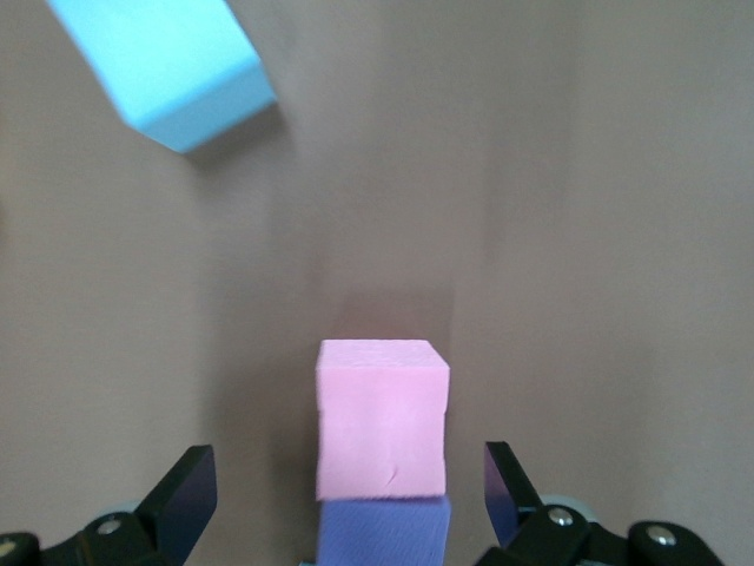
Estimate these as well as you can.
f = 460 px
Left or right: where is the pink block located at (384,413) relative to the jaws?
I'm going with right.
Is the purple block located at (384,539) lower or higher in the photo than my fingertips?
The purple block located at (384,539) is lower in the photo.
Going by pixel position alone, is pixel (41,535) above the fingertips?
No.
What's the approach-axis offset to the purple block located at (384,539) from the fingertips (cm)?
About 4.0 cm.
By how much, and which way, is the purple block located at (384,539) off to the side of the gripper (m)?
0.014 m to the right, approximately.
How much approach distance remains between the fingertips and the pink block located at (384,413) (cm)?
Around 4.3 cm to go.
